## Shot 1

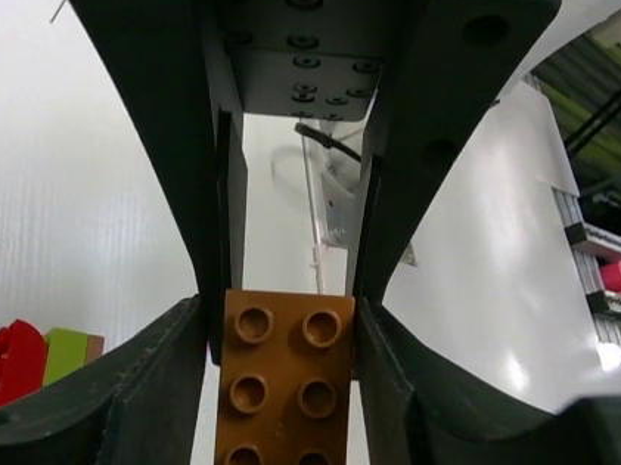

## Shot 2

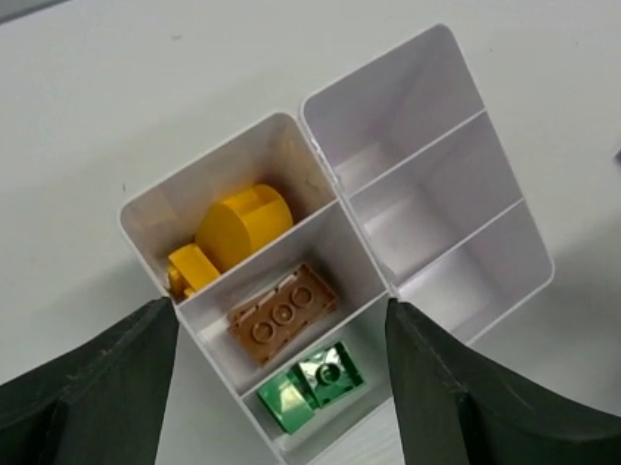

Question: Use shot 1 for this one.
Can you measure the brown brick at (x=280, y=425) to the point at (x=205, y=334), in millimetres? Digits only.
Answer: 35

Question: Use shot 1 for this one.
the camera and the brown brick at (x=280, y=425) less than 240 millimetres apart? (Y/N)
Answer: Y

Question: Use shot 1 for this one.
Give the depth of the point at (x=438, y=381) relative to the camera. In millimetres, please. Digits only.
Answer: 90

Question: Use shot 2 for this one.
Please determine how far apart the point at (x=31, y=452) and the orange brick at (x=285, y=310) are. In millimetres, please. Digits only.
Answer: 284

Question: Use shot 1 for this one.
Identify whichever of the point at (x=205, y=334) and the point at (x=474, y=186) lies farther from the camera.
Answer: point at (x=474, y=186)

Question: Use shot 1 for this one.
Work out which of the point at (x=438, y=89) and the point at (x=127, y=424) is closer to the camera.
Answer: point at (x=127, y=424)

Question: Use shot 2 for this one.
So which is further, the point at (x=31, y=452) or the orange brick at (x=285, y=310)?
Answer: orange brick at (x=285, y=310)

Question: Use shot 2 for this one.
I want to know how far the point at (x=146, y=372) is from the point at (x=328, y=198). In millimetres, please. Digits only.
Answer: 180

